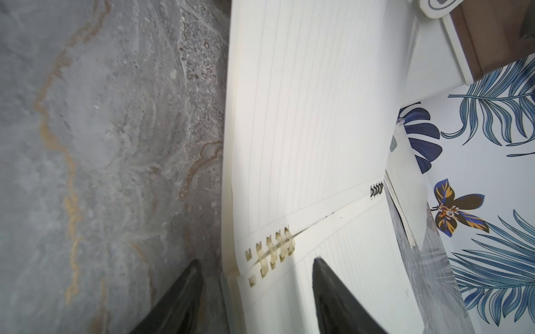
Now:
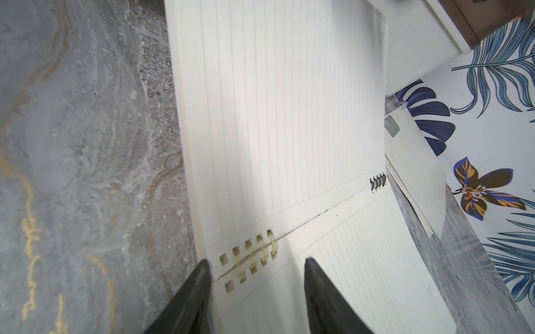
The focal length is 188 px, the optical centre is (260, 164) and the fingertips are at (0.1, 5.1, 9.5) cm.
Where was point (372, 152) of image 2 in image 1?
[377, 161]
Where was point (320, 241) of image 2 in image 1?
[326, 241]
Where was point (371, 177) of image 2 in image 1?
[372, 185]
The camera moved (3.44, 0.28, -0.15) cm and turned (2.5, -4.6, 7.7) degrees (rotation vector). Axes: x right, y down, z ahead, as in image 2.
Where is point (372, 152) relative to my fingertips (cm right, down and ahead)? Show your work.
Same point in image 1: (377, 161)
Lens distortion: small
With the camera's turn undone = (377, 161) rotated by (-2.5, 4.6, -7.7) degrees = (398, 152)
Disparity in x = 398 - 372 = 26 px
Pixels from centre = 398 - 260 = 138 px
Depth = (focal length · move right - pixels from centre · move ahead) / disparity = (188 · 3.44 - 138 · (-0.15)) / 26 = (646.72 - (-20.7)) / 26 = 667.42 / 26 = 25.7 cm
Right of the camera ≈ 15.5 cm
Down from the camera ≈ -1.5 cm
Offset = (right, down, depth) - fingertips = (15.5, -1.5, 25.7) - (0.1, 5.1, 9.5) = (15.4, -6.6, 16.2) cm
Would the fingertips close on that exact spot? no
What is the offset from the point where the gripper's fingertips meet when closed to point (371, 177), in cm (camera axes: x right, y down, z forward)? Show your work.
Same point in image 1: (372, 185)
Lens distortion: small
With the camera's turn undone = (372, 185) rotated by (-2.5, 4.6, -7.7) degrees = (397, 178)
Disparity in x = 397 - 371 = 26 px
Pixels from centre = 397 - 260 = 137 px
Depth = (focal length · move right - pixels from centre · move ahead) / disparity = (188 · 3.44 - 137 · (-0.15)) / 26 = (646.72 - (-20.55)) / 26 = 667.27 / 26 = 25.7 cm
Right of the camera = (x - centre x) · depth / focal length = (371 - 260) · 25.7 / 188 = 15.2 cm
Down from the camera = (y - centre y) · depth / focal length = (177 - 164) · 25.7 / 188 = 1.8 cm
Offset = (right, down, depth) - fingertips = (15.2, 1.8, 25.7) - (0.1, 5.1, 9.5) = (15.1, -3.3, 16.2) cm
Would the fingertips close on that exact spot? no
